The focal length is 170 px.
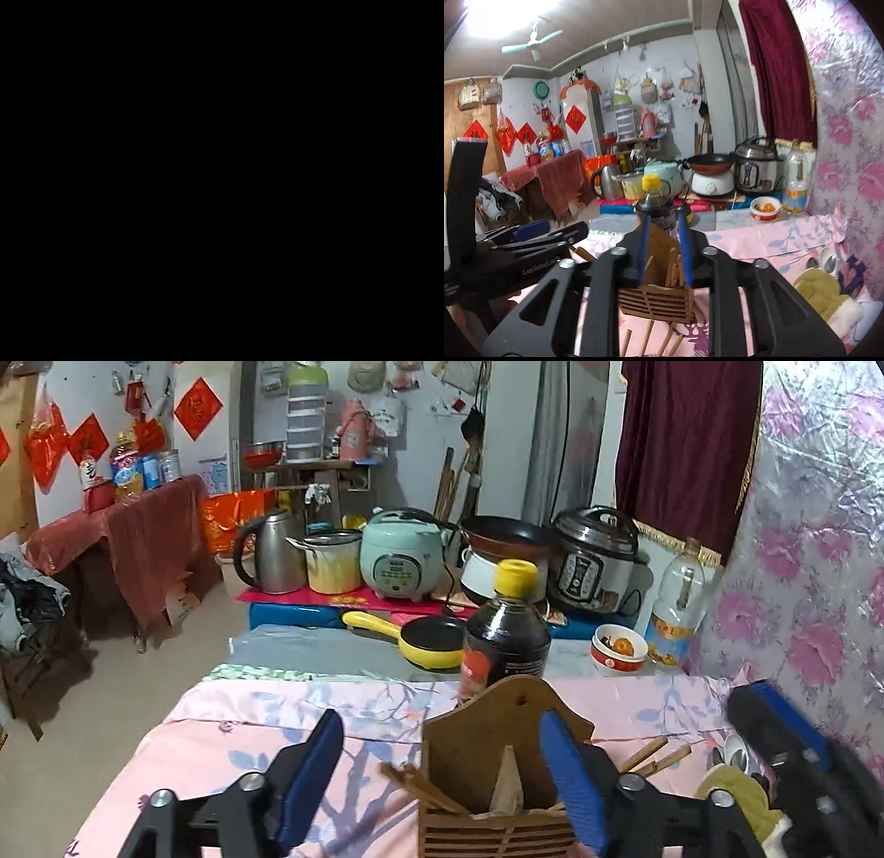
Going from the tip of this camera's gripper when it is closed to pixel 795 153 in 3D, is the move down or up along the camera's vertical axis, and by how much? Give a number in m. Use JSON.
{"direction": "up", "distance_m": 0.121}

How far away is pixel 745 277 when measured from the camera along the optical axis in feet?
0.221

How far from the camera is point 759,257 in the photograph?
0.359 m

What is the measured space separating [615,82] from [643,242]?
268.6 centimetres

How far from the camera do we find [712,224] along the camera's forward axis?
60.7cm

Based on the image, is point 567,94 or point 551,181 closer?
point 551,181

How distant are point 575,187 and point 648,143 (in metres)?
1.083

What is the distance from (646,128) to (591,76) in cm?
143.7

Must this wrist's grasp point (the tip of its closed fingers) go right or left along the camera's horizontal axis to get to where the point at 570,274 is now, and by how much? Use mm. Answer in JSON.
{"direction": "left", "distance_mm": 45}

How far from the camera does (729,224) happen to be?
582mm

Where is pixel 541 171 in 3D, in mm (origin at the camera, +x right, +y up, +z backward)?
(-1198, 43, -1329)

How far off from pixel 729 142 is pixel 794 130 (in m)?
1.515

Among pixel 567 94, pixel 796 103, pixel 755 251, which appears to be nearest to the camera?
pixel 755 251

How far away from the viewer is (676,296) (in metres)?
0.214

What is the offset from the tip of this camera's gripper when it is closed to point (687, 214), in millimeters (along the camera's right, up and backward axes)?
(86, -112, -504)

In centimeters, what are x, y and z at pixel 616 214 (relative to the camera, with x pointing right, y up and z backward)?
(-24.4, -20.3, -83.4)

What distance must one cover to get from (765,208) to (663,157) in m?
1.843

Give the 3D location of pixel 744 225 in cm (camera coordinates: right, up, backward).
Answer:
(28.7, -18.1, -54.5)

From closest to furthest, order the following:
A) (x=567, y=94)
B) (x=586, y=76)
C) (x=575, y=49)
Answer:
(x=575, y=49), (x=567, y=94), (x=586, y=76)

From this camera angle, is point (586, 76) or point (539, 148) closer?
point (539, 148)

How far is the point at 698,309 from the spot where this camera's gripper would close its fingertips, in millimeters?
268

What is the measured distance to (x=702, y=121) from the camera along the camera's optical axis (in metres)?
2.221

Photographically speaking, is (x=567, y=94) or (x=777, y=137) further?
(x=567, y=94)

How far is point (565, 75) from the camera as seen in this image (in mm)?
2305

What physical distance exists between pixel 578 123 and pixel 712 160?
2.111 meters

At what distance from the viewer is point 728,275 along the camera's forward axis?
6.6 cm

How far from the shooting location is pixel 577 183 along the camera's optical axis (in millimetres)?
1913
